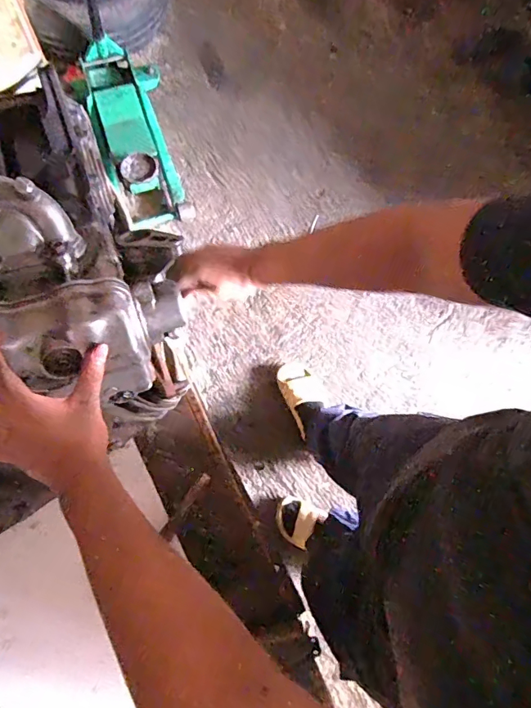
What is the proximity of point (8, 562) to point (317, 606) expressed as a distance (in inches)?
19.87

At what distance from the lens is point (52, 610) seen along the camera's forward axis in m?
0.586

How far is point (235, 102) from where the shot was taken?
1670mm

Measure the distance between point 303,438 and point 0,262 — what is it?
41.79 inches

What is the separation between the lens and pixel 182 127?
1588mm

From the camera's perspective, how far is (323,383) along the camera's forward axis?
1383 millimetres

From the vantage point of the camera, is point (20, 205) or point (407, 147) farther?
point (407, 147)

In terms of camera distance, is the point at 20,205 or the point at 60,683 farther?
the point at 60,683

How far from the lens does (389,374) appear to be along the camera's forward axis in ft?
4.706

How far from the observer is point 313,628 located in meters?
0.751

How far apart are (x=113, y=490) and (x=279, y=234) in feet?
4.086

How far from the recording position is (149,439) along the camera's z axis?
26.45 inches

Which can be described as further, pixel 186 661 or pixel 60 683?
pixel 60 683

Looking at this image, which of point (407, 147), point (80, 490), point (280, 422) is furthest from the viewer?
point (407, 147)

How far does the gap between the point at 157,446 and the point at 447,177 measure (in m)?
1.522

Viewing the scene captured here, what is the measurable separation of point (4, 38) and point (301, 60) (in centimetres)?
119.1

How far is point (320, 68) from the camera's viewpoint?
1679mm

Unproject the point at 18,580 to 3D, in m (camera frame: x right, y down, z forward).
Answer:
(-0.327, 0.299, 0.589)

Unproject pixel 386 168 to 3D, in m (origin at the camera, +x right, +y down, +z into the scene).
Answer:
(0.422, -0.657, 1.699)

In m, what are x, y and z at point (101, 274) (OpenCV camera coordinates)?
(-0.162, -0.076, 0.445)

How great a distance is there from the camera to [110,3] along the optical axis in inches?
57.31

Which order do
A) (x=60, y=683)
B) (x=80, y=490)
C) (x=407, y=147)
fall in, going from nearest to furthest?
1. (x=80, y=490)
2. (x=60, y=683)
3. (x=407, y=147)

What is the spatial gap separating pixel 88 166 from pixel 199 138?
3.752 ft
